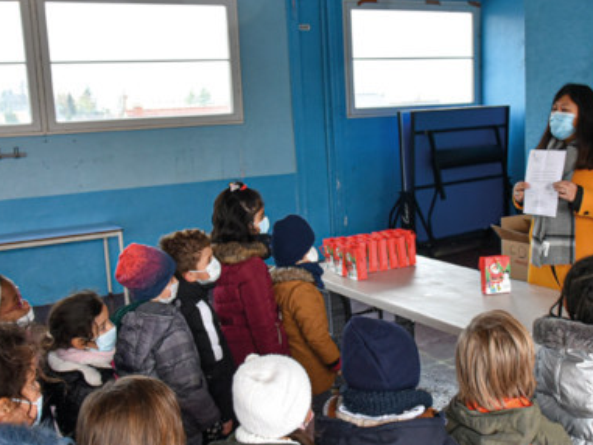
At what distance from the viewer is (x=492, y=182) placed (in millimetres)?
7985

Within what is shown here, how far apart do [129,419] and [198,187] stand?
18.4 ft

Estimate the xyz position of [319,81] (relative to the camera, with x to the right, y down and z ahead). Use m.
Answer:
(0.23, -1.35, 7.45)

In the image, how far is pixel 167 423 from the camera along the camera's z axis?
1.42 metres

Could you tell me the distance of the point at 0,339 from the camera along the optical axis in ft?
4.75

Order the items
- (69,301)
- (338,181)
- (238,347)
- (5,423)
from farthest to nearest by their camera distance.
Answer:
(338,181) → (238,347) → (69,301) → (5,423)

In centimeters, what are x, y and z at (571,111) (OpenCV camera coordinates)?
(111, -45, 305)

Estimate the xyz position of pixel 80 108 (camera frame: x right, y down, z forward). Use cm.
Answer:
(-178, -94, 655)

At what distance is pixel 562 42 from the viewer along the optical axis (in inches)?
184

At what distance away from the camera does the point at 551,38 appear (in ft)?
15.5

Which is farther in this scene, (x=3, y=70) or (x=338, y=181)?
(x=338, y=181)

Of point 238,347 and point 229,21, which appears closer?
point 238,347

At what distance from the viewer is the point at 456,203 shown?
7777 millimetres

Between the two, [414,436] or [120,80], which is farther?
[120,80]

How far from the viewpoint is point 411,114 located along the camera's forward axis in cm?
740

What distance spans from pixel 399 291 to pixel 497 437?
172 cm

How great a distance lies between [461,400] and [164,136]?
5473 millimetres

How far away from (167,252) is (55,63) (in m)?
4.40

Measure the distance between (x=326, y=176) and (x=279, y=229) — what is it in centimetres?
443

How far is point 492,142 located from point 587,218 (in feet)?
16.6

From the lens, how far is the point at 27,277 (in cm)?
638

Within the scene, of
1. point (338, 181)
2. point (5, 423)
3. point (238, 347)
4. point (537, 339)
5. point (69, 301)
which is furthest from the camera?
point (338, 181)

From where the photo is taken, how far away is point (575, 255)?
3103 mm
